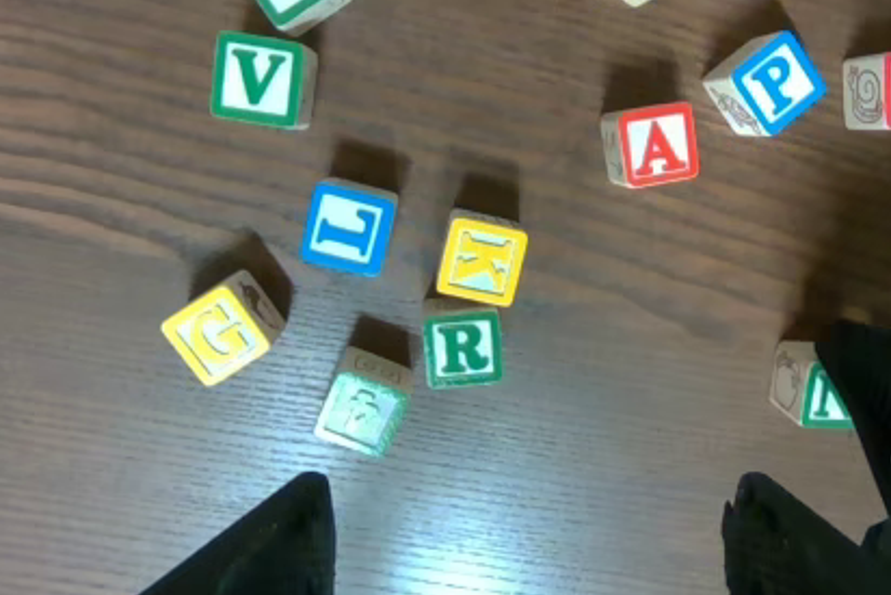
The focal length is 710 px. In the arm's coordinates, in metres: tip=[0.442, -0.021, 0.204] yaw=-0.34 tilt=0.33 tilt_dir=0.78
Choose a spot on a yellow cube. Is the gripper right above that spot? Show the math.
Yellow cube: pixel (479, 258)
Spot straight below the gripper: (452, 278)
Gap right in the picture ~ 0.010 m
Gap up in the picture ~ 0.008 m
Picture right, in the arm's axes = (cos(yaw), sin(yaw)) = (cos(-0.34), sin(-0.34)) = (0.943, -0.333)
Picture up, in the arm's axes = (-sin(yaw), cos(yaw)) = (0.333, 0.943)
Move = gap right * picture right + gap up * picture up = 0.010 * (0.943, -0.333) + 0.008 * (0.333, 0.943) = (0.012, 0.004) m
Goal = tip + move = (0.442, -0.021) + (0.012, 0.004) = (0.454, -0.017) m
Distance to move = sqrt(0.012**2 + 0.004**2) = 0.013 m
Lined up (within 0.02 m)? 0.013 < 0.02, so yes
